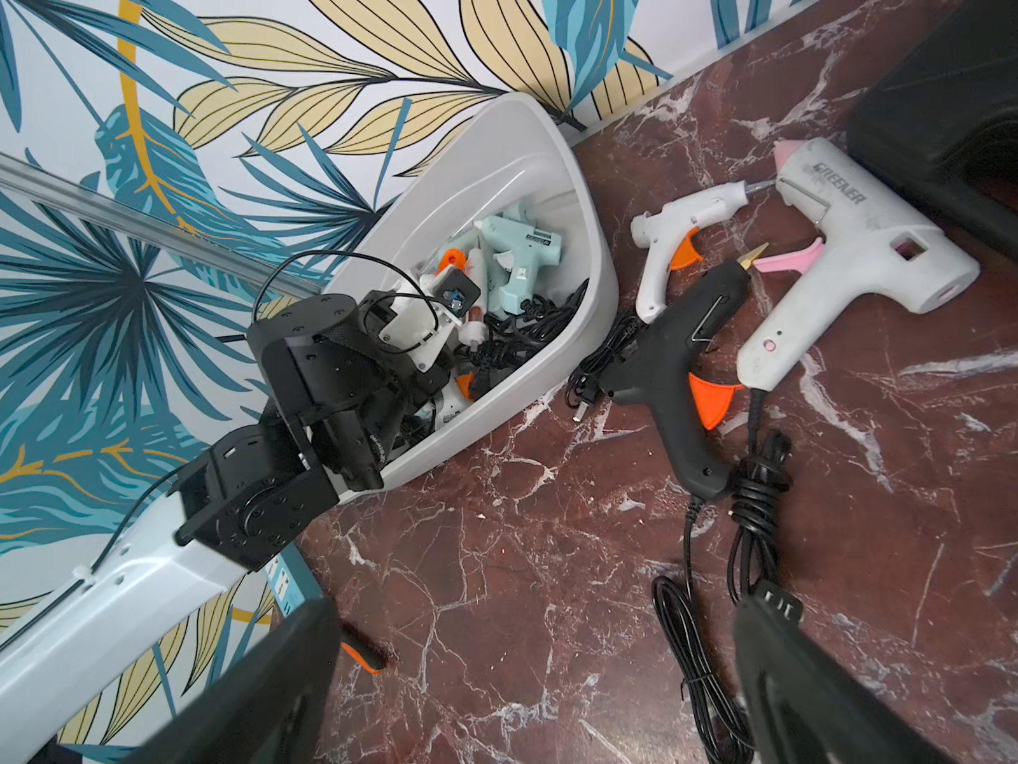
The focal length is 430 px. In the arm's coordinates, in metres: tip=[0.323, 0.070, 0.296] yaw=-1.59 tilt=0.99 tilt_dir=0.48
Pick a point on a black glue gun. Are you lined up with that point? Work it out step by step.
Black glue gun: at (670, 369)
Where the gripper would land if it went straight down: (761, 575)
Offset right in the image ≈ -0.041 m
Offset up in the image ≈ 0.146 m
Image right, in the arm's axes = (cos(yaw), sin(yaw)) = (cos(-1.59), sin(-1.59)) = (-0.019, -1.000)
Image up, in the arm's axes = (-sin(yaw), cos(yaw)) = (1.000, -0.019)
Move = offset right × image right + offset up × image up = -0.041 × (-0.019, -1.000) + 0.146 × (1.000, -0.019) = (0.147, 0.038) m
Goal = tip + move = (0.323, 0.070) + (0.147, 0.038) = (0.470, 0.108) m
Distance to move = √(0.147² + 0.038²) = 0.152 m
Lined up (within 0.02 m)? 0.152 ≥ 0.02, so no
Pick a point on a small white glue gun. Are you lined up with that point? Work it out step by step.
Small white glue gun: at (677, 225)
Where the gripper would land if it went straight down: (761, 575)
Offset right in the image ≈ -0.022 m
Offset up in the image ≈ 0.276 m
Image right, in the arm's axes = (cos(yaw), sin(yaw)) = (cos(-1.59), sin(-1.59)) = (-0.019, -1.000)
Image up, in the arm's axes = (-sin(yaw), cos(yaw)) = (1.000, -0.019)
Move = offset right × image right + offset up × image up = -0.022 × (-0.019, -1.000) + 0.276 × (1.000, -0.019) = (0.276, 0.017) m
Goal = tip + move = (0.323, 0.070) + (0.276, 0.017) = (0.599, 0.087) m
Distance to move = √(0.276² + 0.017²) = 0.277 m
Lined up (within 0.02 m)? 0.277 ≥ 0.02, so no
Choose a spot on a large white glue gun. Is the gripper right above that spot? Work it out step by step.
Large white glue gun: at (856, 265)
Where the gripper would land if it went straight down: (761, 575)
Offset right in the image ≈ 0.092 m
Offset up in the image ≈ 0.185 m
Image right, in the arm's axes = (cos(yaw), sin(yaw)) = (cos(-1.59), sin(-1.59)) = (-0.019, -1.000)
Image up, in the arm's axes = (-sin(yaw), cos(yaw)) = (1.000, -0.019)
Move = offset right × image right + offset up × image up = 0.092 × (-0.019, -1.000) + 0.185 × (1.000, -0.019) = (0.183, -0.096) m
Goal = tip + move = (0.323, 0.070) + (0.183, -0.096) = (0.506, -0.026) m
Distance to move = √(0.183² + (-0.096)²) = 0.207 m
Lined up (within 0.02 m)? 0.207 ≥ 0.02, so no
